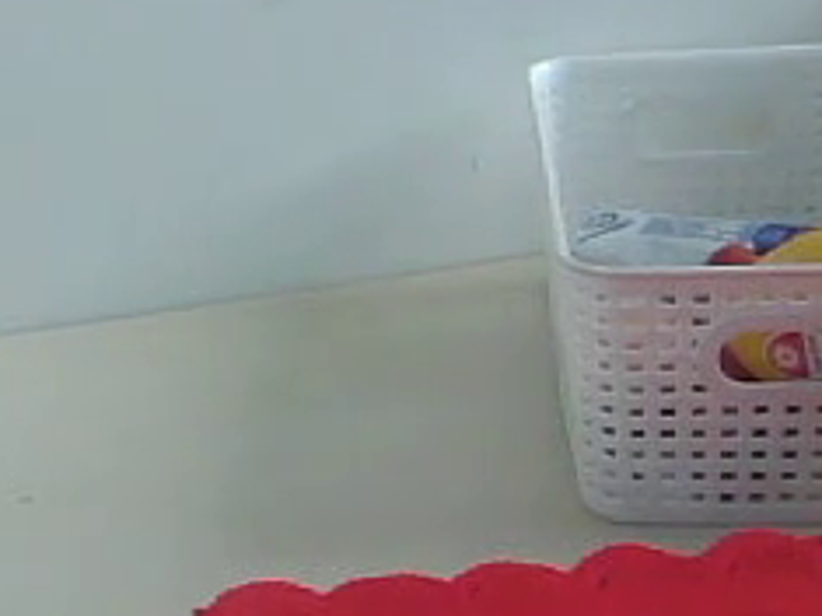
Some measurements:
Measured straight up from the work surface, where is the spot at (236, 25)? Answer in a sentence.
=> It's 0.116 meters up.
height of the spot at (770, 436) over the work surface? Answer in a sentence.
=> It's 0.033 meters up.
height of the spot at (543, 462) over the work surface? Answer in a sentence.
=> Its height is 0.000 meters.
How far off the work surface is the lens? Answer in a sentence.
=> The camera is at 0.294 meters.
